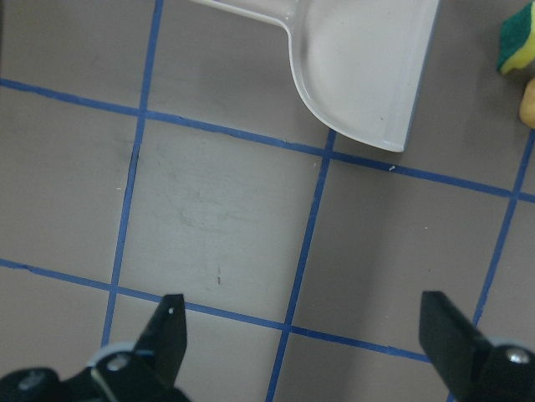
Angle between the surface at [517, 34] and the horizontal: 90 degrees
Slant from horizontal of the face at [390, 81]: 1 degree
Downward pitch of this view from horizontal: 81 degrees
